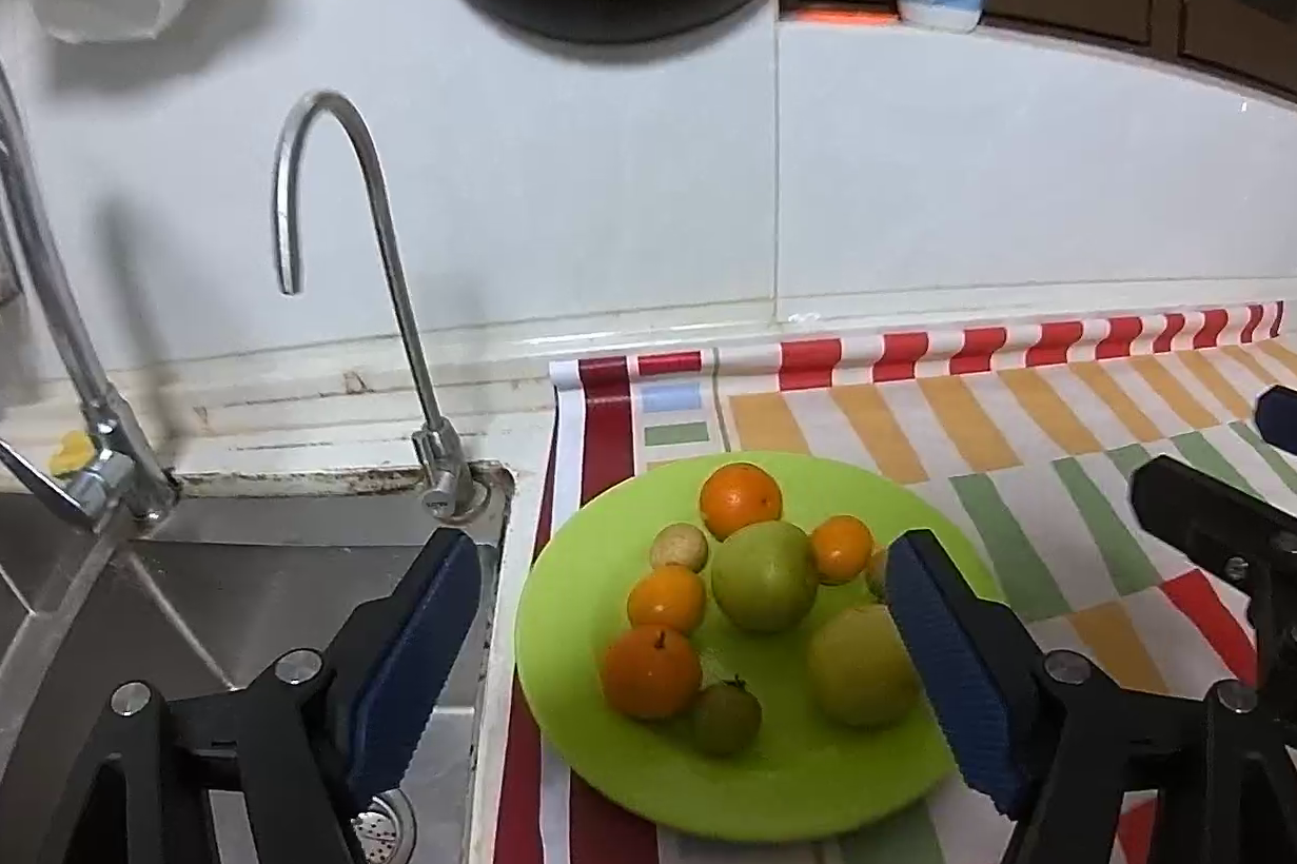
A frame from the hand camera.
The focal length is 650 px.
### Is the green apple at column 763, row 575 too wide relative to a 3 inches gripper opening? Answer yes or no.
no

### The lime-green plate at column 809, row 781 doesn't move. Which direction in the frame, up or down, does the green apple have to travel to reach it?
down

